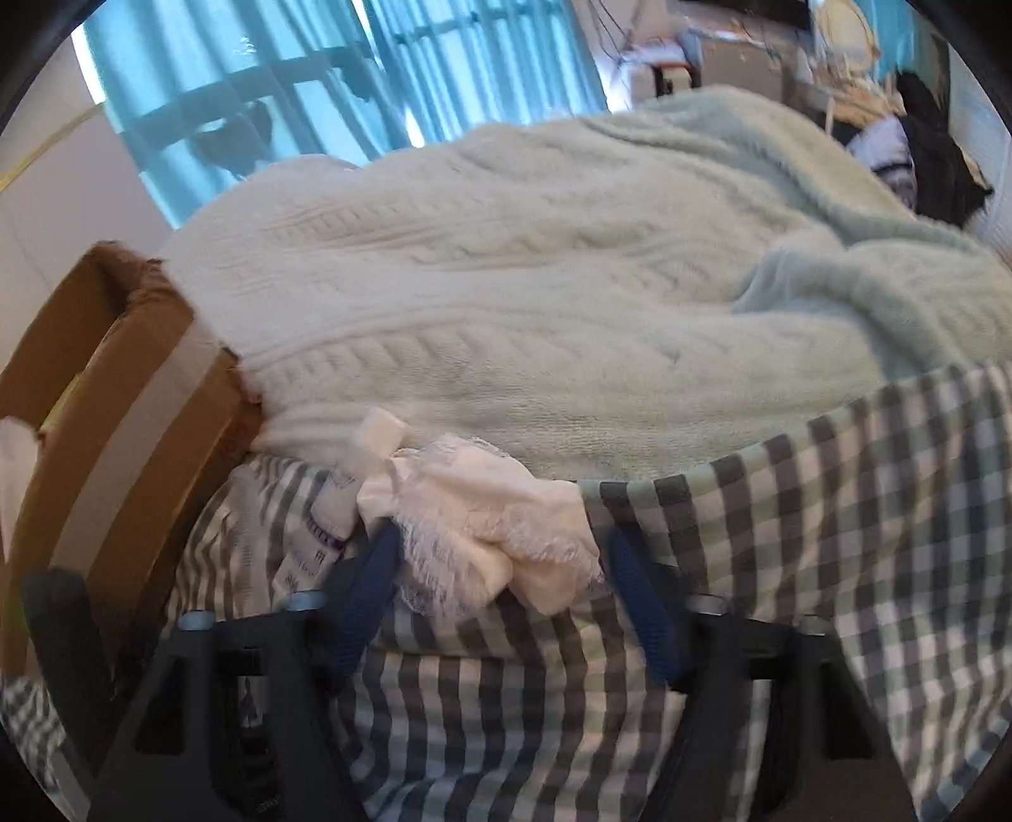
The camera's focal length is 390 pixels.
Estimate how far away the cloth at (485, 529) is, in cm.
10.9
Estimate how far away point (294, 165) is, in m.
0.498
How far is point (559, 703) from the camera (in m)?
0.129
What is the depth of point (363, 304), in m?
0.223
